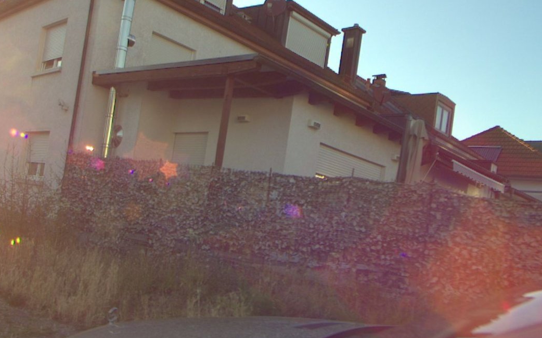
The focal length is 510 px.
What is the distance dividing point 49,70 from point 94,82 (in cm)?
276

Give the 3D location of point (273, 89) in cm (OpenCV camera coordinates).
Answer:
(-1, -130, 895)

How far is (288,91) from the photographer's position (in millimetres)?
8831

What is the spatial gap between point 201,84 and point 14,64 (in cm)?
725

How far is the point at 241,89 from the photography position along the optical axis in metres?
9.13

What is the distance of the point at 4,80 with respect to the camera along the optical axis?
13.8m

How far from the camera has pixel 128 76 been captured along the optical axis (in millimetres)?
9935

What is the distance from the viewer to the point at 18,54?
44.1 ft

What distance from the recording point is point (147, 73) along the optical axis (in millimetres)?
9527

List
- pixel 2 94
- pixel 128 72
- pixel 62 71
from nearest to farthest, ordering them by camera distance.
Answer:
pixel 128 72, pixel 62 71, pixel 2 94

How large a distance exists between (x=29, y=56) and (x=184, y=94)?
5.30 meters

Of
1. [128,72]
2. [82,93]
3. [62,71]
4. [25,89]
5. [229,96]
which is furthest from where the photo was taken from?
[25,89]

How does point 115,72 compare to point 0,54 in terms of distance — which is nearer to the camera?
point 115,72

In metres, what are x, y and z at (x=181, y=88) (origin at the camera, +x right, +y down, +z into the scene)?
(-1.74, -1.49, 9.75)

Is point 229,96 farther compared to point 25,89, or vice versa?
point 25,89

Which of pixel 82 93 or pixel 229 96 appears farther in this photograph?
pixel 82 93

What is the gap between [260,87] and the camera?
8.60 m

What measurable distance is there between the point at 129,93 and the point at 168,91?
1143 mm

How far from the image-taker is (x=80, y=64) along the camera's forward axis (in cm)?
1115

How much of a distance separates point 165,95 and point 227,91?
3092mm

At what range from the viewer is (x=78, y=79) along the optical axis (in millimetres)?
11068

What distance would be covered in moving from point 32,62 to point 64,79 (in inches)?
80.6

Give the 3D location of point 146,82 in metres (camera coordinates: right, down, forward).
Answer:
(-2.41, -1.60, 9.74)
